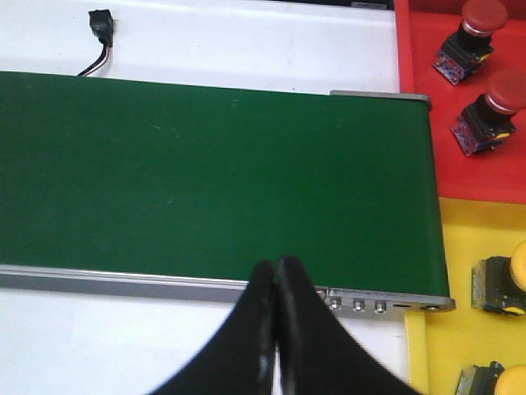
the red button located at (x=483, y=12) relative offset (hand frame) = Right 6.7 in / up 2.8 in / forward 11.4 in.
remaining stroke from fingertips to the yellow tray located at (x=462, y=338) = 6.3 in.
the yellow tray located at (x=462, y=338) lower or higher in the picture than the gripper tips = Lower.
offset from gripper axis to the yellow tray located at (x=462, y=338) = Right 5.3 in / down 6.0 in.
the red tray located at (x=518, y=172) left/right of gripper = Right.
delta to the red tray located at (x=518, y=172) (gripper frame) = Right 8.2 in / down 2.3 in / forward 10.3 in.
